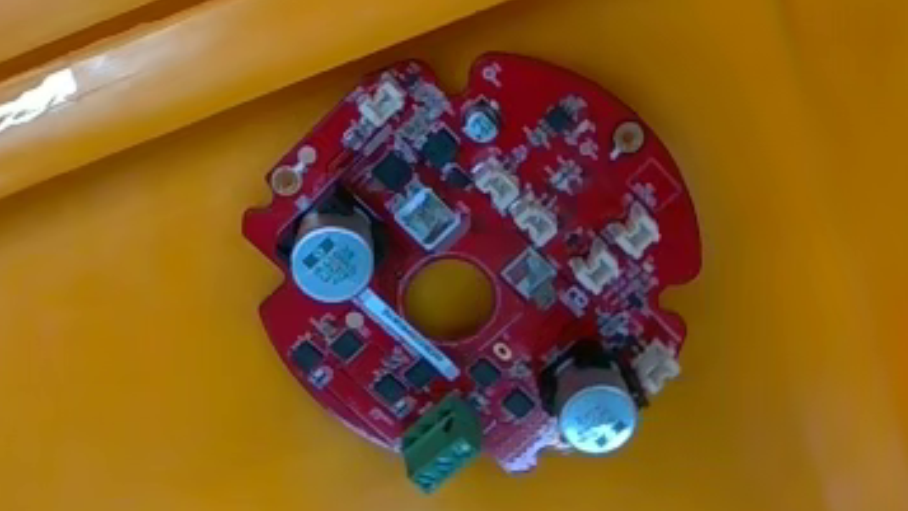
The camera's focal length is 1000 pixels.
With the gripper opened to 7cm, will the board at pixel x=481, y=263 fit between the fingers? no
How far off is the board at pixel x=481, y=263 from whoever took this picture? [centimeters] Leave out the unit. 20.7
